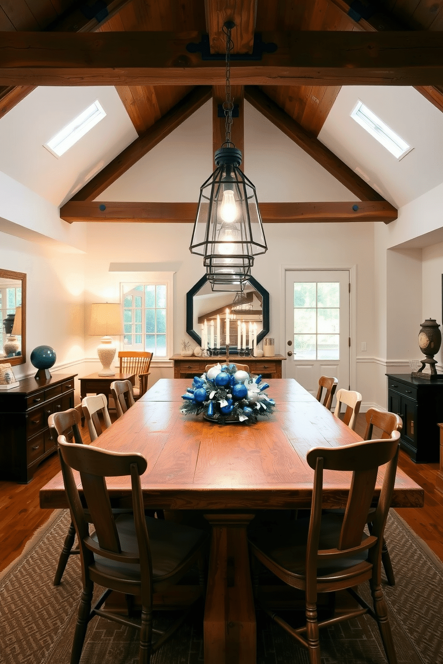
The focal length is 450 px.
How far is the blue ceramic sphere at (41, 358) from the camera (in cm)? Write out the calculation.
Opposite edges: (30, 357), (56, 357)
Actual span ~ 27.2 cm
Span in pixels = 56 - 30 = 26 px
Distance = focal length * actual span / span in pixels = 450 * 27.2 / 26 = 470.8 cm
